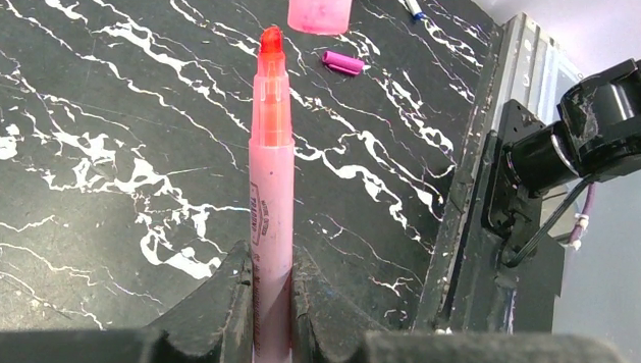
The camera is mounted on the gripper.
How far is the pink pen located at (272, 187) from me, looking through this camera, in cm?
10.5 centimeters
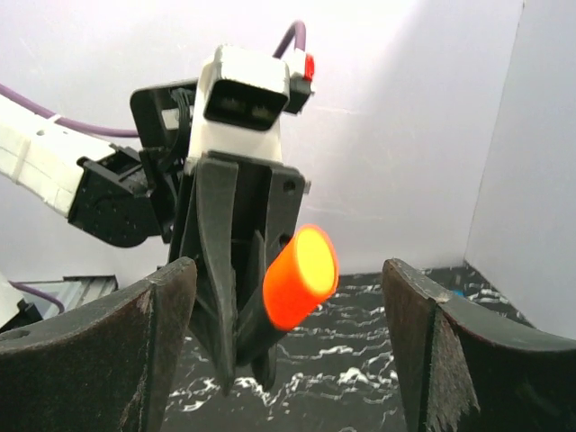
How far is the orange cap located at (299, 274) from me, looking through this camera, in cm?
12.5 centimeters
